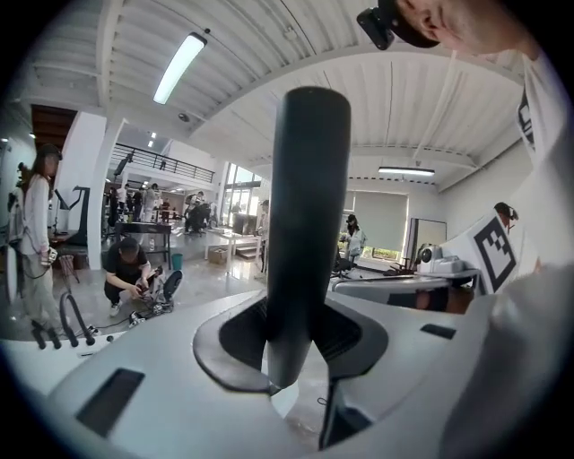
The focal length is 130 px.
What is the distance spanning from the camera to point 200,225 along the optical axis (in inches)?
157.51

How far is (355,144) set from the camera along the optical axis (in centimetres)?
224.9

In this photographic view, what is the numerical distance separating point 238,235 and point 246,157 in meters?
2.274

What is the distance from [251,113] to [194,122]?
47.35 inches

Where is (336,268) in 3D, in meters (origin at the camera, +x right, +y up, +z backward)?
(1.027, -0.906, -2.667)

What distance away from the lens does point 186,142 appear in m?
2.190

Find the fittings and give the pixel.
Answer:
(56, 329)

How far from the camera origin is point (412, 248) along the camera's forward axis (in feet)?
9.969

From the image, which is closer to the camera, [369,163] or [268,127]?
[268,127]

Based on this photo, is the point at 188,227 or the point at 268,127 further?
the point at 188,227

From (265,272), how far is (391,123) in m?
3.604

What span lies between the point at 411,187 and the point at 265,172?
4.614m

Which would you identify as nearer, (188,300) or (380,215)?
(188,300)

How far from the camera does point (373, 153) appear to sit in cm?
213.0

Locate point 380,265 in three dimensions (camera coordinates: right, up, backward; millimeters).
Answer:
(3006, -1314, -3784)

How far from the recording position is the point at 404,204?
341.8 cm

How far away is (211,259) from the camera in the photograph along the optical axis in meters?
2.847

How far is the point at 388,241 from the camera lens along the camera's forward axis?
367.1cm
